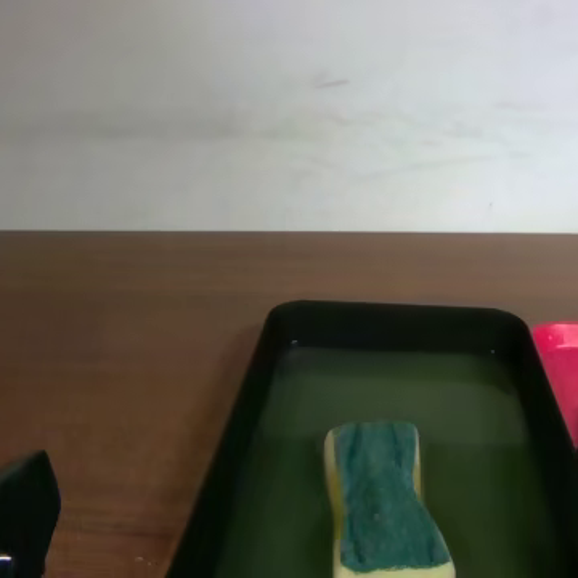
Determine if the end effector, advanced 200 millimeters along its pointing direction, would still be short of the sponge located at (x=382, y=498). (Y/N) N
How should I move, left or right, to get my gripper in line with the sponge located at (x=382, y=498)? Right
